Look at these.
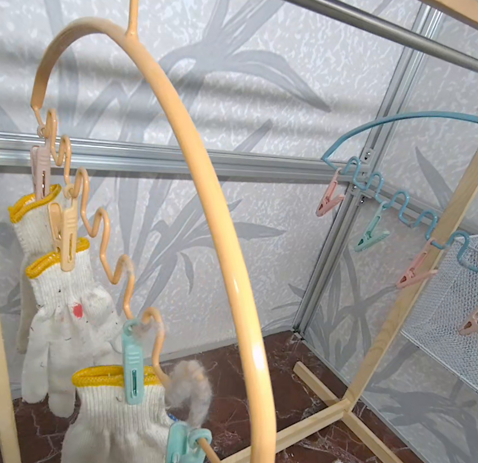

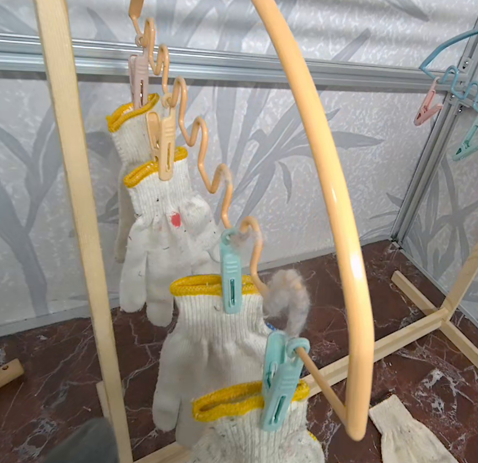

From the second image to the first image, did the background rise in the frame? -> no
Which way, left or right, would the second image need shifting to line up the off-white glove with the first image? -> left
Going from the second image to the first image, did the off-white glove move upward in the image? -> no
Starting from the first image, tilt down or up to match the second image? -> down
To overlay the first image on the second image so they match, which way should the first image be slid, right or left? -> right
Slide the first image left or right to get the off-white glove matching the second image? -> right
